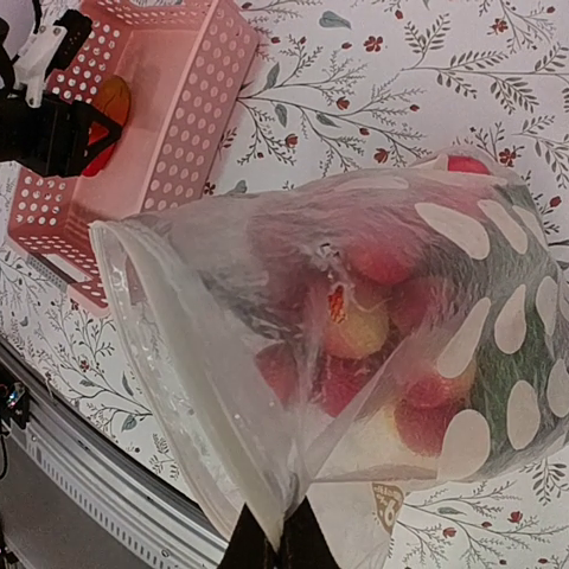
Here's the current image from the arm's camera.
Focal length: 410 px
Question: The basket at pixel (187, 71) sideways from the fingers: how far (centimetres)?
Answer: left 6.2cm

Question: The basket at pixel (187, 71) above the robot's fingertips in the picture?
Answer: yes

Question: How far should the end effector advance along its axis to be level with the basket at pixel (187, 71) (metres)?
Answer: 0.247m

